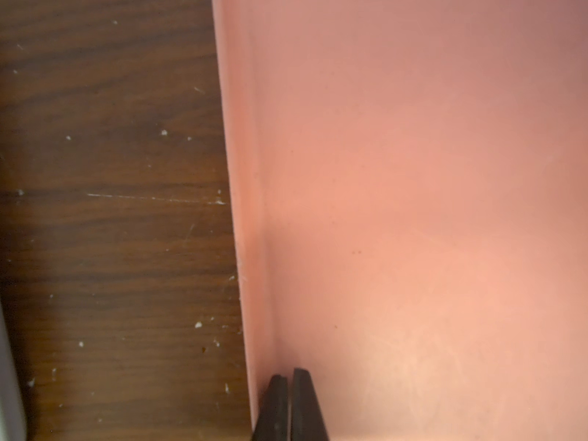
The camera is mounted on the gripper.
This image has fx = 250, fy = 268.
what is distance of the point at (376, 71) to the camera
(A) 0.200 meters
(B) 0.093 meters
(B) 0.093 meters
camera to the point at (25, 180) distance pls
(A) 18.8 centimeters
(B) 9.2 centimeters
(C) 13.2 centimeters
(B) 9.2 centimeters
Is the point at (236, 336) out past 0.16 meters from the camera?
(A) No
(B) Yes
(A) No
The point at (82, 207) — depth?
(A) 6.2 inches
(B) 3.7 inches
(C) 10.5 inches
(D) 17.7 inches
(B) 3.7 inches
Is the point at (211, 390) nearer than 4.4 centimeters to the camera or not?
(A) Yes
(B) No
(B) No
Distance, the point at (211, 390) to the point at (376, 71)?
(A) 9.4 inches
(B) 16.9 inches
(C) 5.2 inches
(C) 5.2 inches
